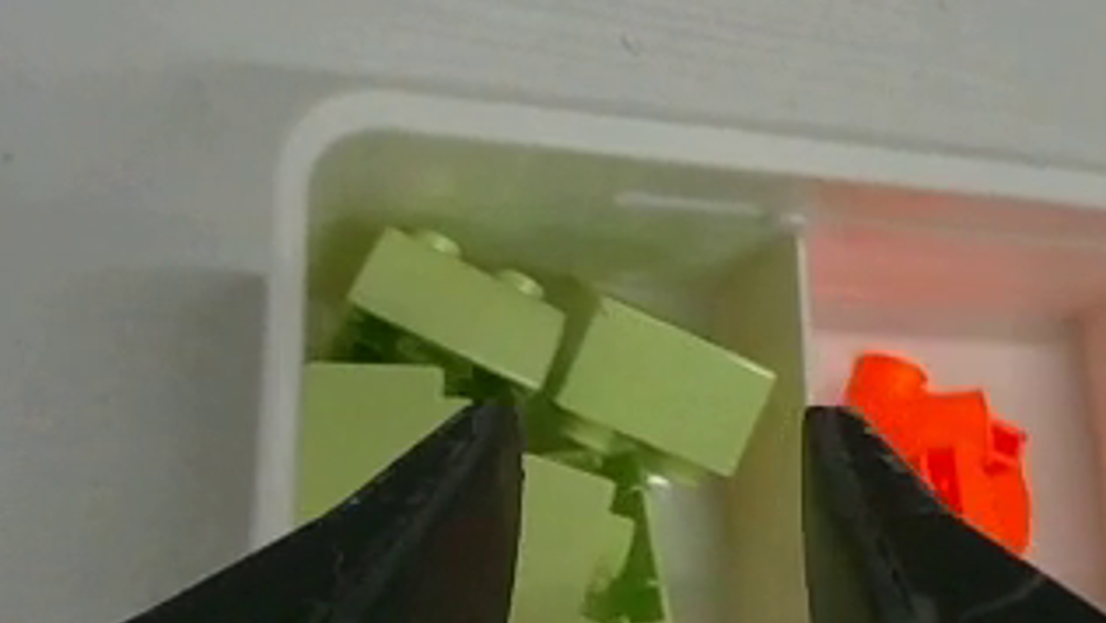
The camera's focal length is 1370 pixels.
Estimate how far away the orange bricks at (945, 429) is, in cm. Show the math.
Physical size ≈ 4.7 cm
Edges: (867, 351), (1031, 514)
Size in the image = sqrt((1031 - 867)^2 + (514 - 351)^2) = 231 px
Distance from the camera = focal length * physical size / size in the image = 1370 * 4.7 / 231 = 27.9 cm
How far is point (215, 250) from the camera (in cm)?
24.7
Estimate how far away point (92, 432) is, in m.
0.231
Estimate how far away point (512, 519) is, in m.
0.143
